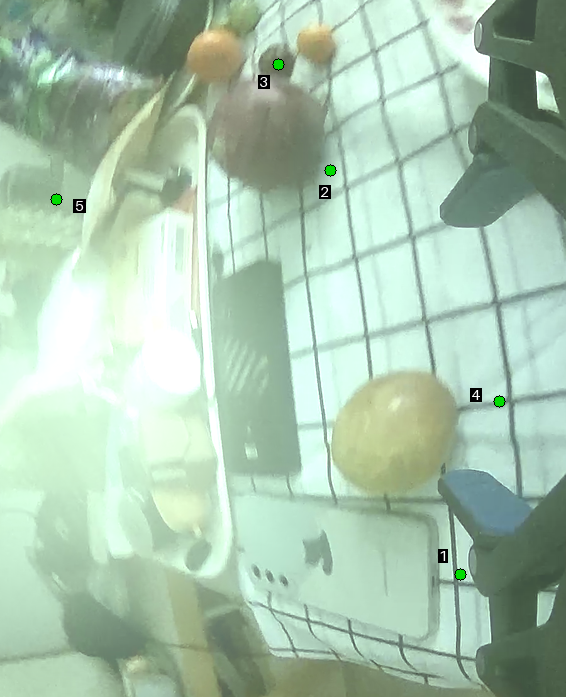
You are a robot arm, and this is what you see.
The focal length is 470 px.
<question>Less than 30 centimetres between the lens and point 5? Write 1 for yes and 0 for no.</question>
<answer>0</answer>
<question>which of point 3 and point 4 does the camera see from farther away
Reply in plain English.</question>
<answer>The farther one is point 3.</answer>
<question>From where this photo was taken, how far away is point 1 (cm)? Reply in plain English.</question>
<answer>It's roughly 20.8 centimetres from the lens.</answer>
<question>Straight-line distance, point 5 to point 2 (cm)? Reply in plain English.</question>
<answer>~65.3 centimetres</answer>
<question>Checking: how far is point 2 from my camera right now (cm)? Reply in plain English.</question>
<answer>28.6 centimetres from the camera.</answer>
